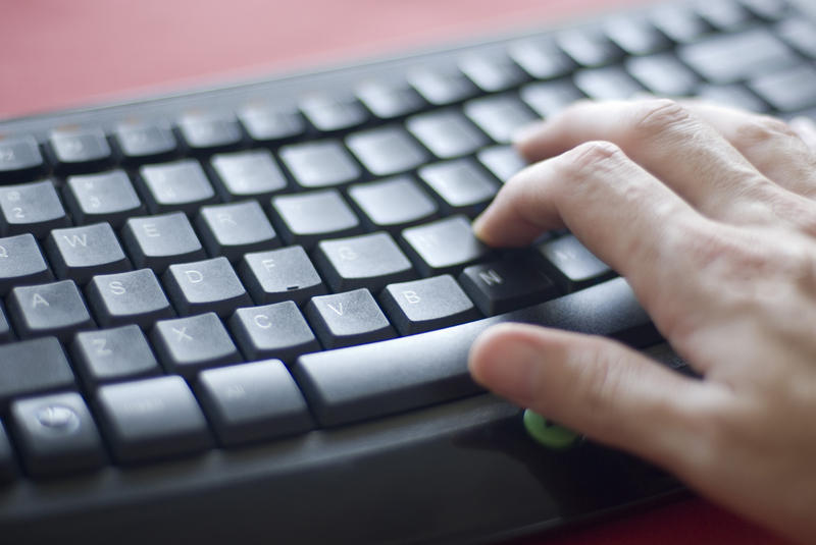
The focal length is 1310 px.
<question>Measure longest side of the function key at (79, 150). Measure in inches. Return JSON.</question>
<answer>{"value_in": 0.7}</answer>
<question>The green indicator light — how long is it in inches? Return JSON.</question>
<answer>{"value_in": 0.5}</answer>
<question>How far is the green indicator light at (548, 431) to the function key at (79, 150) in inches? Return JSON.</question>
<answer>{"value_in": 5.8}</answer>
